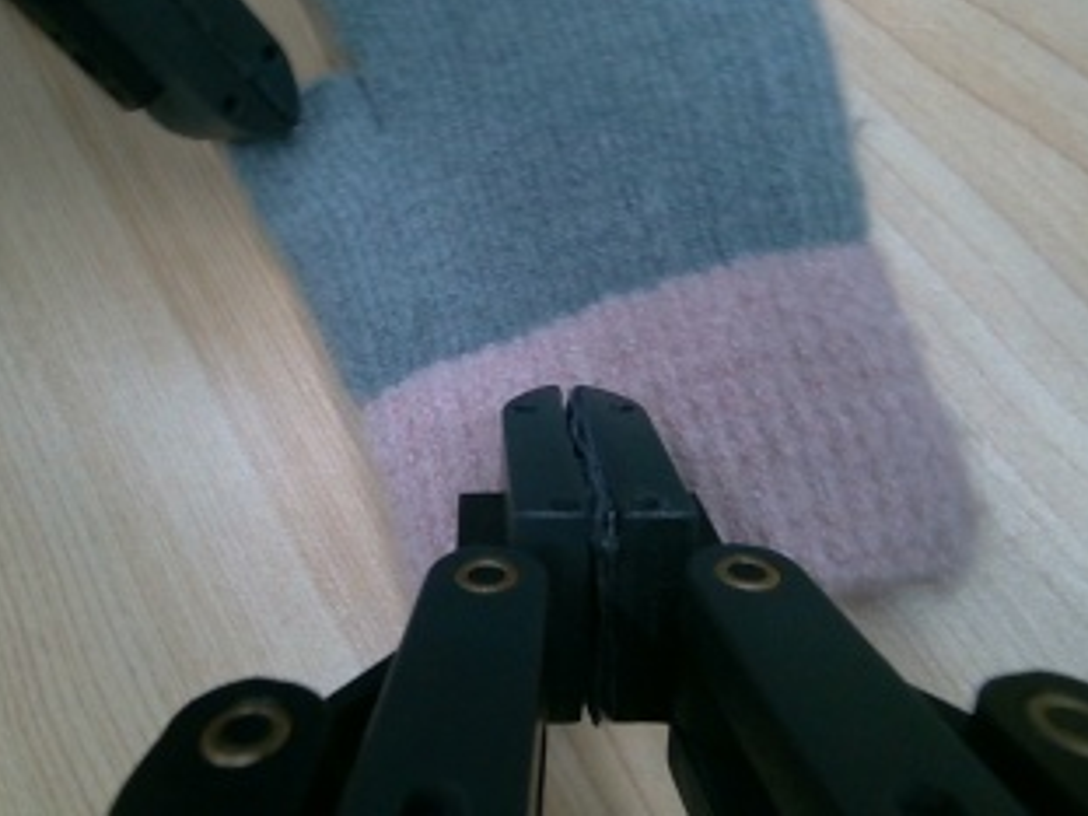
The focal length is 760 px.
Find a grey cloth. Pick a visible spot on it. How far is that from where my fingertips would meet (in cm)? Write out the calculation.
Where the fingertips would meet: pixel (562, 454), depth ≈ 11.2 cm
Grey cloth: pixel (578, 141), depth ≈ 11.9 cm
Forward = object depth - fingertip depth = 11.9 - 11.2 = 0.7 cm
Right of the fingertips ≈ 0.3 cm
Down from the fingertips ≈ -4.8 cm
Straight-line distance = sqrt(forward^2 + right^2 + down^2) = sqrt(0.7^2 + 0.3^2 + (-4.8)^2) = 4.9 cm
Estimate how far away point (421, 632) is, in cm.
6.3
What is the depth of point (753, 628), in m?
0.064
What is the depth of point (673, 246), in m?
0.112
